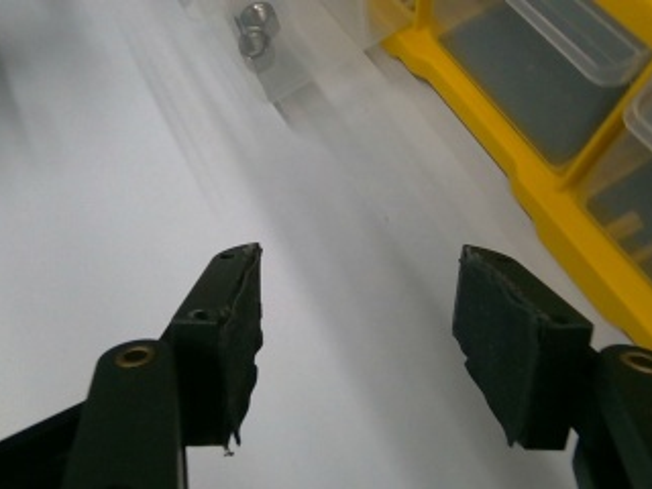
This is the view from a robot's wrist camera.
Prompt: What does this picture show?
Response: It shows an open dark gripper over a white surface, with a yellow organizer and a clear container of small metal parts nearby.

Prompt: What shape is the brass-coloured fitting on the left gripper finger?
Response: It is a round ring.

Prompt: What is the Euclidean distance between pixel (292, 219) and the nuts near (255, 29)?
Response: The 3D distance between pixel (292, 219) and the nuts near (255, 29) comes to 11.0 cm.

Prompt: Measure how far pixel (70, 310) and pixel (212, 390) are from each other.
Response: The 3D distance between pixel (70, 310) and pixel (212, 390) comes to 21.0 cm.

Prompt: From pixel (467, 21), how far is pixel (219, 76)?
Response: Pixel (467, 21) and pixel (219, 76) sit about 15.6 cm from each other.

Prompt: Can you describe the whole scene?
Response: Two dark gripper fingers are held open above a plain white surface. At the top, a clear plastic container holds a couple of shiny metal pieces that look like nuts. On the right is part of a yellow frame with clear compartments.

